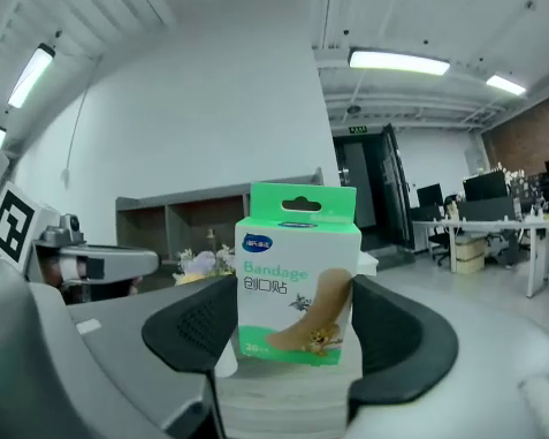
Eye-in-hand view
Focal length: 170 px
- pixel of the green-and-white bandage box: (298,272)
